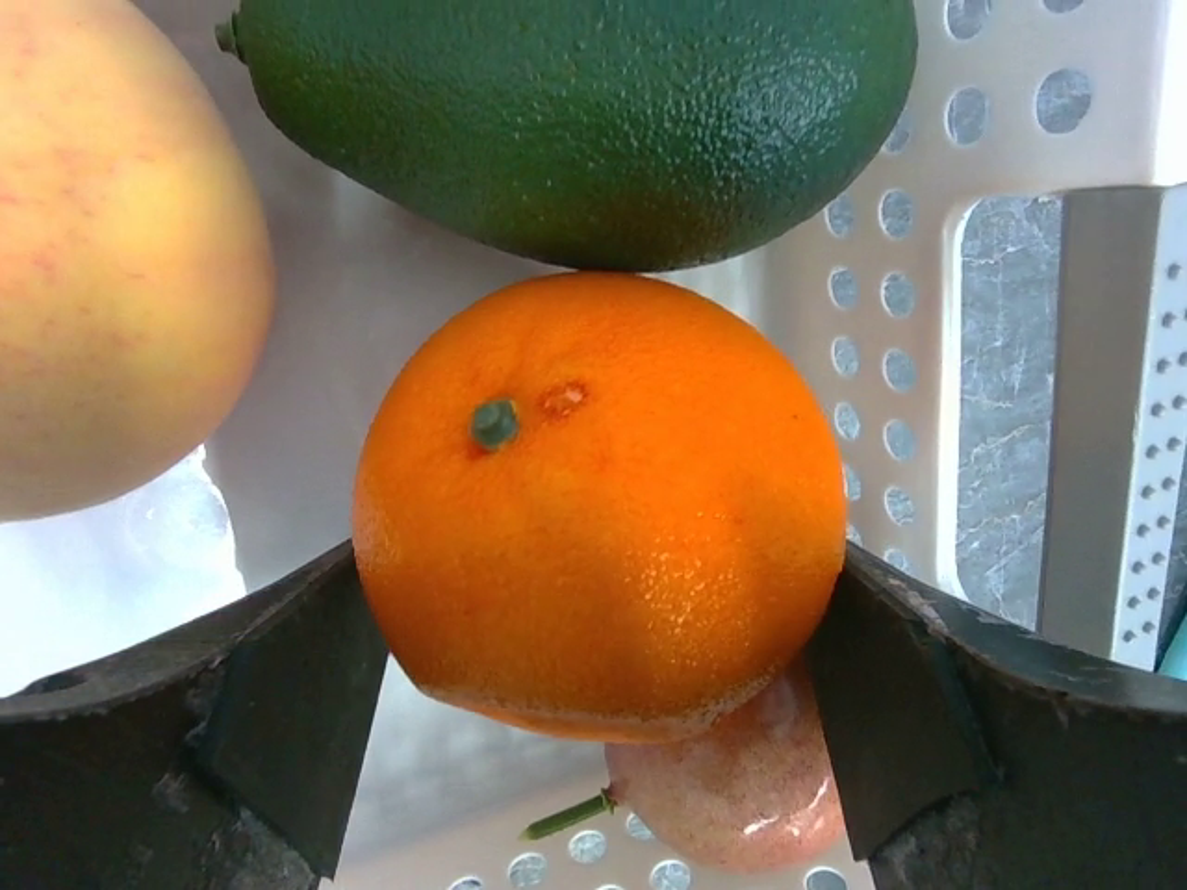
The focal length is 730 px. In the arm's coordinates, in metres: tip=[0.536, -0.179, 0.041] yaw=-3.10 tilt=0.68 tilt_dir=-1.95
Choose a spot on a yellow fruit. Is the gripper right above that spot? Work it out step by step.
Yellow fruit: pixel (138, 277)
Going straight down, the gripper lands at: (593, 537)
Error right in the picture ≈ -0.064 m
Error up in the picture ≈ 0.055 m
Picture right, in the arm's axes = (cos(yaw), sin(yaw)) = (cos(-3.10), sin(-3.10)) = (-0.999, -0.042)
Picture up, in the arm's axes = (-sin(yaw), cos(yaw)) = (0.042, -0.999)
Move = error right × picture right + error up × picture up = -0.064 × (-0.999, -0.042) + 0.055 × (0.042, -0.999) = (0.066, -0.052) m
Goal = tip + move = (0.536, -0.179) + (0.066, -0.052) = (0.602, -0.231) m
Distance to move = √(0.066² + (-0.052)²) = 0.084 m
Lined up (within 0.02 m)? 0.084 ≥ 0.02, so no
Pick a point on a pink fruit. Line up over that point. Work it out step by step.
Pink fruit: pixel (739, 798)
Going straight down, the gripper lands at: (593, 537)
Error right in the picture ≈ 0.018 m
Error up in the picture ≈ -0.044 m
Picture right, in the arm's axes = (cos(yaw), sin(yaw)) = (cos(-3.10), sin(-3.10)) = (-0.999, -0.042)
Picture up, in the arm's axes = (-sin(yaw), cos(yaw)) = (0.042, -0.999)
Move = error right × picture right + error up × picture up = 0.018 × (-0.999, -0.042) + (-0.044) × (0.042, -0.999) = (-0.020, 0.043) m
Goal = tip + move = (0.536, -0.179) + (-0.020, 0.043) = (0.516, -0.136) m
Distance to move = √((-0.020)² + 0.043²) = 0.047 m
Already lined up (within 0.02 m)? 0.047 ≥ 0.02, so no
